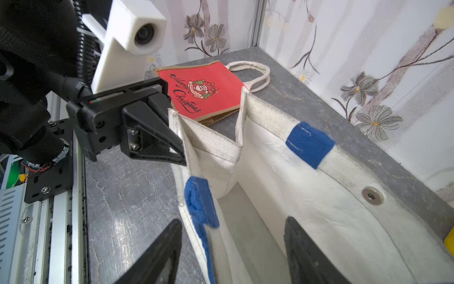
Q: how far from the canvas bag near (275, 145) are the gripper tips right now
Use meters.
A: 0.127 m
